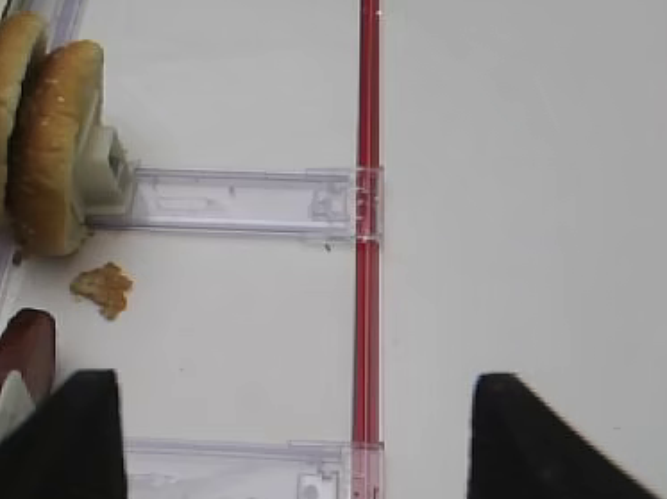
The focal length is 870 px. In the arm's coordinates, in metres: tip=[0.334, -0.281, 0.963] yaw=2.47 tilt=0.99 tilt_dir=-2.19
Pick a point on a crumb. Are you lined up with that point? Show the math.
Crumb: at (104, 287)
Where the gripper would land if it went straight down: below the image
Gap right in the image ≈ -0.097 m
Gap up in the image ≈ 0.143 m
Image right, in the arm's axes = (cos(yaw), sin(yaw)) = (cos(2.47), sin(2.47)) = (-0.783, 0.622)
Image up, in the arm's axes = (-sin(yaw), cos(yaw)) = (-0.622, -0.783)
Move = gap right × image right + gap up × image up = -0.097 × (-0.783, 0.622) + 0.143 × (-0.622, -0.783) = (-0.013, -0.172) m
New position = tip + move = (0.334, -0.281) + (-0.013, -0.172) = (0.321, -0.453) m
Distance to move = √((-0.013)² + (-0.172)²) = 0.172 m
Lined up (within 0.02 m)? 0.172 ≥ 0.02, so no
